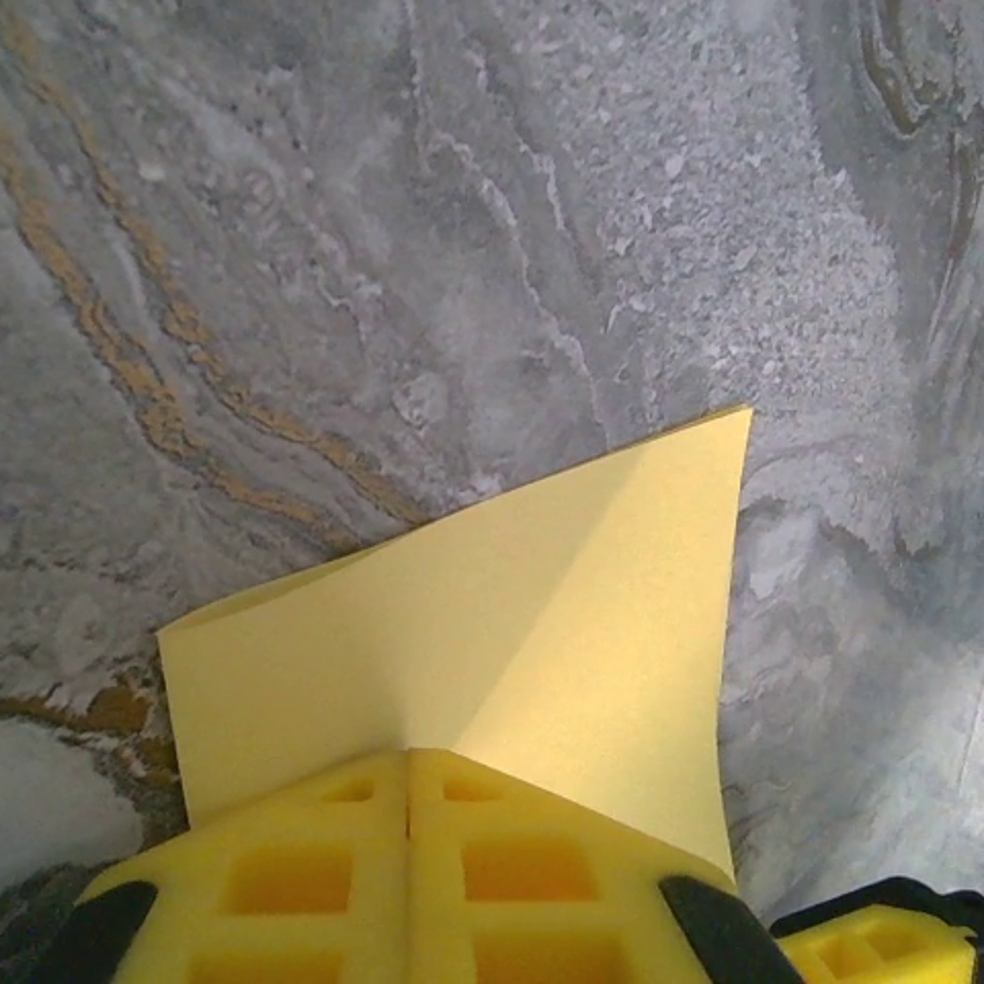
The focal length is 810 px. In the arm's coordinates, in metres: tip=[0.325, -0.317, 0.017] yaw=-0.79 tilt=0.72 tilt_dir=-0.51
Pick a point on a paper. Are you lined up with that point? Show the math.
Paper: at (544, 638)
Going straight down, the gripper lands at: (392, 790)
Error right in the picture ≈ 0.025 m
Error up in the picture ≈ 0.011 m
Picture right, in the arm's axes = (cos(yaw), sin(yaw)) = (cos(-0.79), sin(-0.79)) = (0.704, -0.710)
Picture up, in the arm's axes = (-sin(yaw), cos(yaw)) = (0.710, 0.704)
Move = error right * picture right + error up * picture up = 0.025 * (0.704, -0.710) + 0.011 * (0.710, 0.704) = (0.025, -0.010) m
Target = tip + move = (0.325, -0.317) + (0.025, -0.010) = (0.350, -0.327) m
Length of the move = sqrt(0.025^2 + (-0.010)^2) = 0.027 m
Lined up (within 0.02 m)? 0.027 >= 0.02, so no
